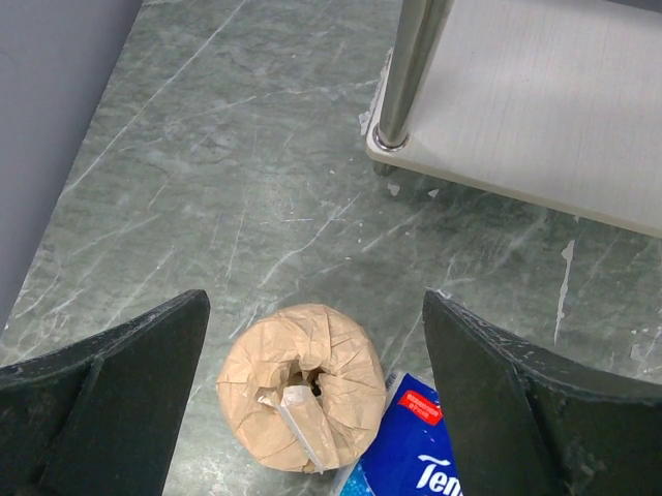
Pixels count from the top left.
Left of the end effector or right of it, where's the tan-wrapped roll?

left

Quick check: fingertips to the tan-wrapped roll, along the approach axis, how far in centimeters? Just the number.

3.8

